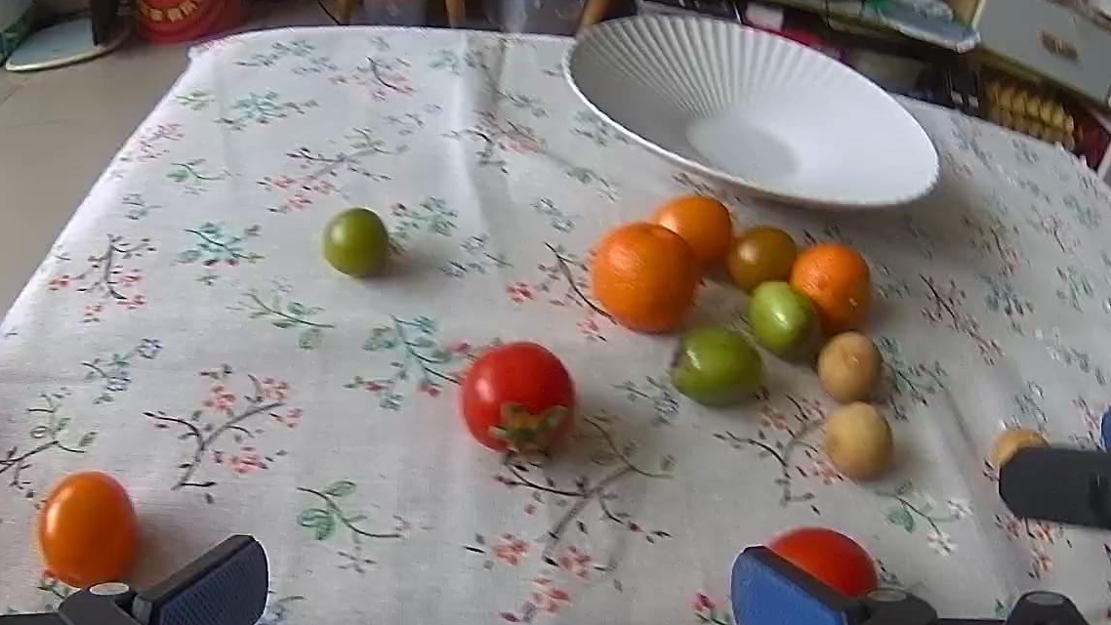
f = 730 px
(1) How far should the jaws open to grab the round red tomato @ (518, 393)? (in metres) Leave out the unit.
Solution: 0.035
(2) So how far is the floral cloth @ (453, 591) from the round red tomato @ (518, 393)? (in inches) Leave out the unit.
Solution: 2.5
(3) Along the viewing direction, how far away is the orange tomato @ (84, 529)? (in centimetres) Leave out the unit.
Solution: 18.0
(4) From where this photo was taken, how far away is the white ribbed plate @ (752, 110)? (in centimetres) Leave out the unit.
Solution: 40.6
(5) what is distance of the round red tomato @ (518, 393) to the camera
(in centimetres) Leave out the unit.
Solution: 22.0
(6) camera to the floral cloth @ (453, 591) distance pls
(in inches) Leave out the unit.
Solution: 8.0
